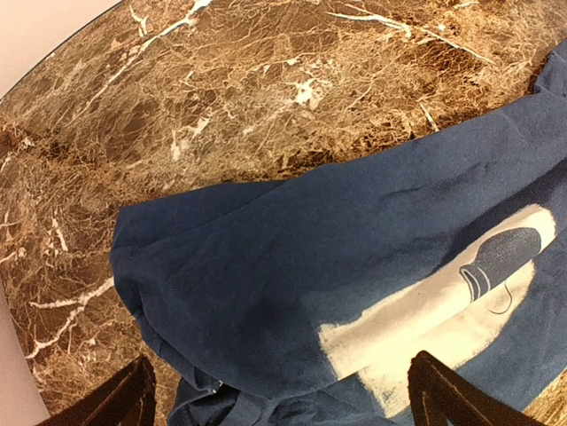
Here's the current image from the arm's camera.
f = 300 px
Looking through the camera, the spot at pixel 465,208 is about 18.3 cm away.
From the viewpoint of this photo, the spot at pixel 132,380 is 7.7 cm away.
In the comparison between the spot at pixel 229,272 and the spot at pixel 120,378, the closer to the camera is the spot at pixel 120,378.
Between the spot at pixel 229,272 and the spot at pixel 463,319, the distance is 16.2 cm.
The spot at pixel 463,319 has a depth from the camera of 17.4 cm.
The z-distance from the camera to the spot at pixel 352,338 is 15.3 cm.
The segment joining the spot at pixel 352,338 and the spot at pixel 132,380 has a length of 11.5 cm.
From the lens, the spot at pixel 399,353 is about 16.7 cm away.
